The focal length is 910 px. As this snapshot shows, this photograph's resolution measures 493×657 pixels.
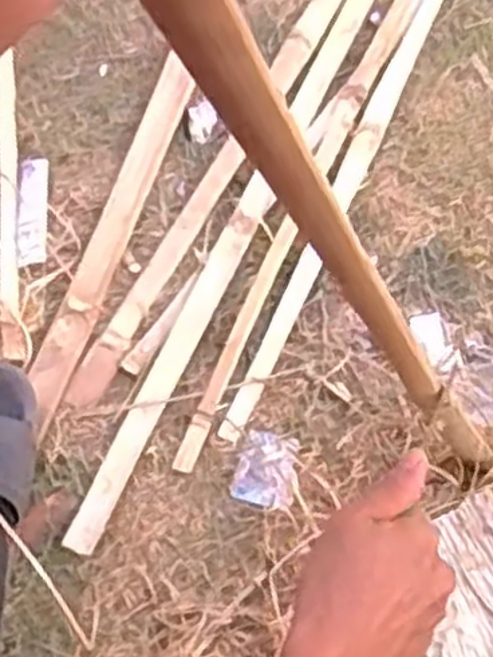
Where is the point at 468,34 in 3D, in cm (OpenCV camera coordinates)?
(22.7, -30.0, 92.7)

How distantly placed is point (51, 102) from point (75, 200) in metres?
0.12

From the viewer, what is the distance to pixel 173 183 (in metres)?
0.86

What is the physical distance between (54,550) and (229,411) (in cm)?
17.2

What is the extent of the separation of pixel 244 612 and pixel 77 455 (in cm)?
18.3

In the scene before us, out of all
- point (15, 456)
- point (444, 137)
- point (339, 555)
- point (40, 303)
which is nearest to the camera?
point (339, 555)

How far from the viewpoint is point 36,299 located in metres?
0.78

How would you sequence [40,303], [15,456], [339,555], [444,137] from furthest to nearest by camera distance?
[444,137] > [40,303] > [15,456] > [339,555]

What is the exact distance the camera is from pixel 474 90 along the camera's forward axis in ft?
2.96

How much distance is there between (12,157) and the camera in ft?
2.87

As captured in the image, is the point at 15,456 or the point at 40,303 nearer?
the point at 15,456

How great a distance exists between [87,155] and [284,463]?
0.35 metres

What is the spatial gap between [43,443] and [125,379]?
0.285 feet

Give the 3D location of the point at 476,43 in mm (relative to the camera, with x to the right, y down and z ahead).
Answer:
(234, -289, 923)

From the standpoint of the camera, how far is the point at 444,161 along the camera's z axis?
862 mm

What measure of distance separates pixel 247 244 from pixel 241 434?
17.9 cm

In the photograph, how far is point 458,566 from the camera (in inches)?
25.11

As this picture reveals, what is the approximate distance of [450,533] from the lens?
2.138 ft

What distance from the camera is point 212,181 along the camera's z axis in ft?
2.80

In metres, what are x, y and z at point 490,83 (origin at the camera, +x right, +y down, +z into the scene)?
(0.244, -0.244, 0.903)

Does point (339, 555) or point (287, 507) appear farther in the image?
point (287, 507)

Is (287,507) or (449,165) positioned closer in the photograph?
(287,507)

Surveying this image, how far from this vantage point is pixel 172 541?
70.3 cm
